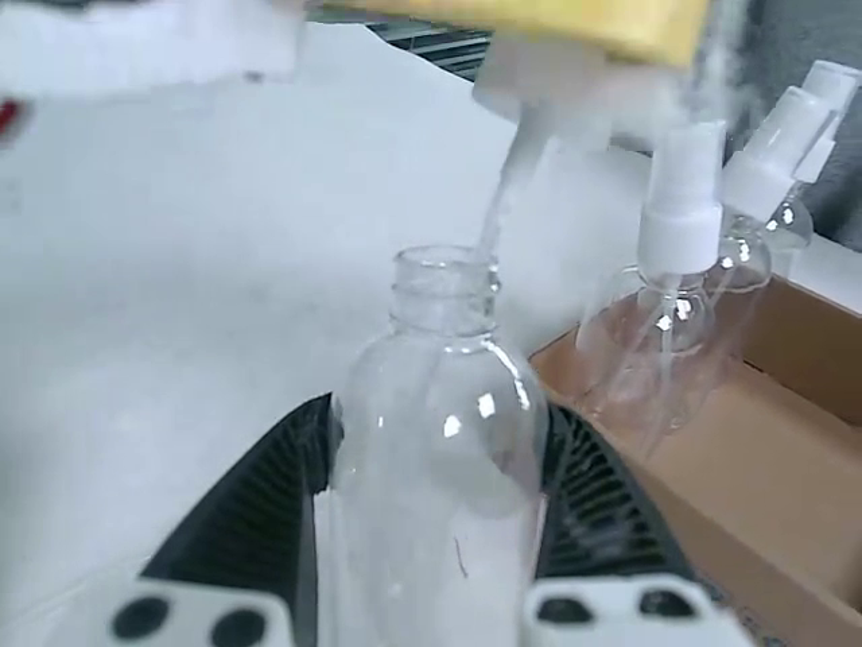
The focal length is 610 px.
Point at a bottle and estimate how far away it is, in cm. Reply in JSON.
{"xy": [455, 492], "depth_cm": 12.4}
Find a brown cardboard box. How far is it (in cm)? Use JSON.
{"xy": [756, 485], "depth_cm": 24.9}
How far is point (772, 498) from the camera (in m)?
0.24
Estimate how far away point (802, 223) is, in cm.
42.2
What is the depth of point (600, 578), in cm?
8.0
